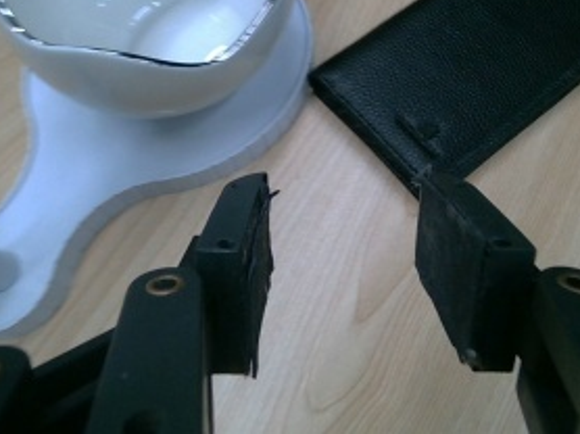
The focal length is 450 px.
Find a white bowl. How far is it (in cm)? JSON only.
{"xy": [142, 15], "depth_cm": 25.9}
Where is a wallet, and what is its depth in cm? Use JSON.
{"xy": [447, 80], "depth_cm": 23.2}
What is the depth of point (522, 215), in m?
0.216
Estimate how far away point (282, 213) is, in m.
0.227
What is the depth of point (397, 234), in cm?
21.8
